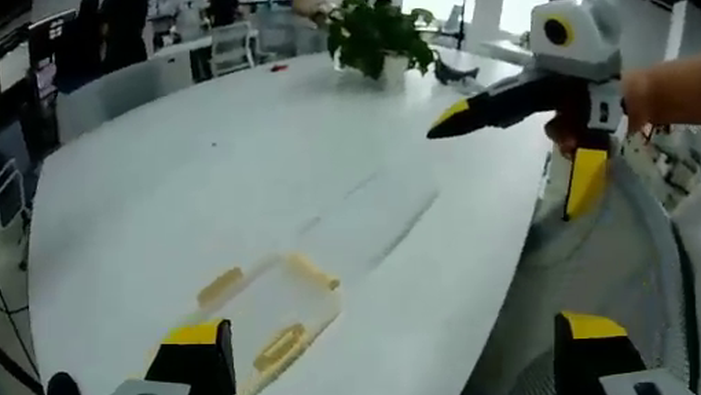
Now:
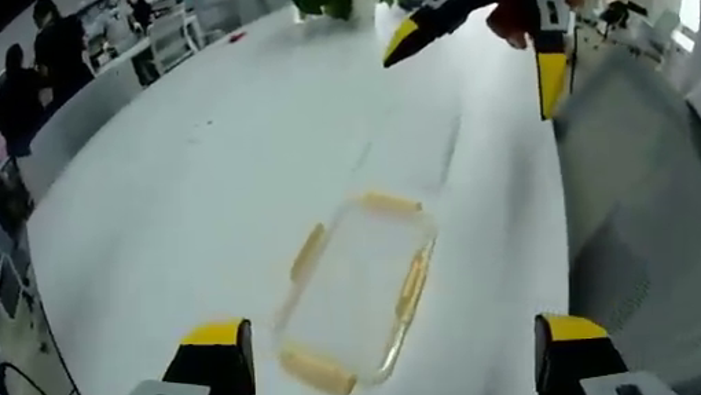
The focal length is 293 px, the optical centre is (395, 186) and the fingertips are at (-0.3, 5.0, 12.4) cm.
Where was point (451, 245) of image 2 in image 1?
[345, 329]
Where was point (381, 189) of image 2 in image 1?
[308, 256]
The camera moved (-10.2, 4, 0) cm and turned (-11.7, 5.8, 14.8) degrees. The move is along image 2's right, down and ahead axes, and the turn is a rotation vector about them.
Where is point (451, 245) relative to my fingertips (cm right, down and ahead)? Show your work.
Same point in image 1: (345, 329)
Lens distortion: noticeable, but triangulation still works here
Without the rotation = (345, 329) rotated by (11.7, -5.8, -14.8) degrees = (348, 274)
Shift in x = 348 - 451 = -103 px
Pixels from centre = 348 - 395 = -47 px
Depth = (focal length · move right - pixels from centre · move ahead) / shift = (293 · (-10.2) - (-47) · 0) / (-103) = (-2988.6 - 0) / (-103) = -2988.6 / (-103) = 29.0 cm
Right of the camera ≈ 5.8 cm
Down from the camera ≈ 6.1 cm
From the fingertips = (right, down, depth) - fingertips = (5.8, 6.1, 29.0) - (-0.3, 5.0, 12.4) = (6.1, 1.1, 16.6) cm
If I closed now, would that point be between the fingertips? no
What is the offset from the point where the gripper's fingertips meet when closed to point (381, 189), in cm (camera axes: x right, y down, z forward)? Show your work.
Same point in image 1: (308, 256)
Lens distortion: small
Without the rotation = (308, 256) rotated by (11.7, -5.8, -14.8) degrees = (292, 220)
Shift in x = 292 - 381 = -89 px
Pixels from centre = 292 - 395 = -103 px
Depth = (focal length · move right - pixels from centre · move ahead) / shift = (293 · (-10.2) - (-103) · 0) / (-89) = (-2988.6 - 0) / (-89) = -2988.6 / (-89) = 33.6 cm
Right of the camera = (x - centre x) · depth / focal length = (381 - 395) · 33.6 / 293 = -1.6 cm
Down from the camera = (y - centre y) · depth / focal length = (189 - 186) · 33.6 / 293 = 0.3 cm
From the fingertips = (right, down, depth) - fingertips = (-1.6, 0.3, 33.6) - (-0.3, 5.0, 12.4) = (-1.3, -4.7, 21.2) cm
If I closed now, would that point be between the fingertips? no
